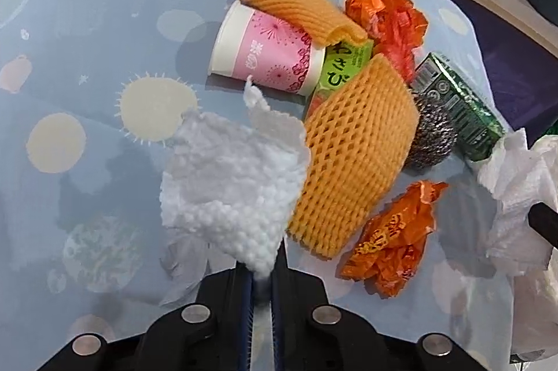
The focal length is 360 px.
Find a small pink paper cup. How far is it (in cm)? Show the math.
Pixel: (259, 47)
Edges: (218, 35), (322, 63)
Apparent span = √((322 - 218)² + (63 - 35)²) = 108 px
Physical span ≈ 8.2 cm
Depth = focal length · physical span / apparent span = 360 · 8.2 / 108 = 27.3 cm
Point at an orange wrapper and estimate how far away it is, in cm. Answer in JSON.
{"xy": [387, 252], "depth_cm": 21.6}
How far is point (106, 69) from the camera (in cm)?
27.5
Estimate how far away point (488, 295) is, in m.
0.244
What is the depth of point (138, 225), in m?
0.219
